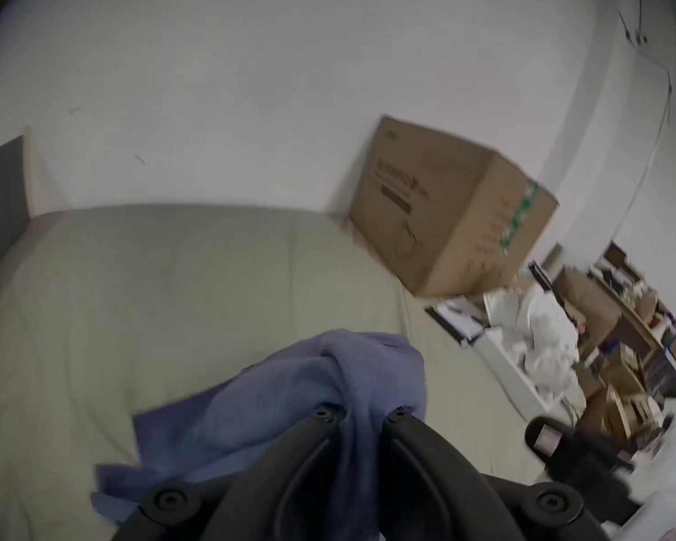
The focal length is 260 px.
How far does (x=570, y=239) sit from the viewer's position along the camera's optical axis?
6.280 feet

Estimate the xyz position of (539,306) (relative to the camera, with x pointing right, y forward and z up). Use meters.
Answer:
(0.567, 0.568, -0.093)

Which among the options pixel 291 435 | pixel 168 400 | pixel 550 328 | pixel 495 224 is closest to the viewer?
pixel 291 435

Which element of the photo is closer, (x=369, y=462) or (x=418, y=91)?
(x=369, y=462)

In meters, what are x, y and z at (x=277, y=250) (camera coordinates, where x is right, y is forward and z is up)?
(-0.183, 0.766, 0.061)

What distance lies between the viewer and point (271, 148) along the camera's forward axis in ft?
2.938

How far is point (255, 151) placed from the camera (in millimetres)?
879

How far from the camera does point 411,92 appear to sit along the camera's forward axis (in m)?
0.914

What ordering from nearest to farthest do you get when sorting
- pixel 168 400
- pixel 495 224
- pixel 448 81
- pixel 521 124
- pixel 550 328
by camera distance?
pixel 168 400
pixel 550 328
pixel 495 224
pixel 448 81
pixel 521 124

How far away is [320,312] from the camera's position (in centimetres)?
58.6

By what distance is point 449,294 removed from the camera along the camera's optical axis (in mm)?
798

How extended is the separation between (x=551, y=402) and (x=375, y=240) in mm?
801

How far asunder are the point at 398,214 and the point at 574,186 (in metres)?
2.226

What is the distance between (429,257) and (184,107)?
38.17 inches

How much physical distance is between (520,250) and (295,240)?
2.732 ft

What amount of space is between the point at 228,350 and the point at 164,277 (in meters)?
0.277

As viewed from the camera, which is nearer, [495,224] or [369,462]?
[369,462]

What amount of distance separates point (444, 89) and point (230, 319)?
1.254 meters

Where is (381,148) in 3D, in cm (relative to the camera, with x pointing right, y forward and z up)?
(16.6, 96.1, 50.2)

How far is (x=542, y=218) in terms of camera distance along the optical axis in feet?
2.416

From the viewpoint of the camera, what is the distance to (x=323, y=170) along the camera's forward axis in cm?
102.5

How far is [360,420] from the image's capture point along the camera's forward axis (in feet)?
0.291
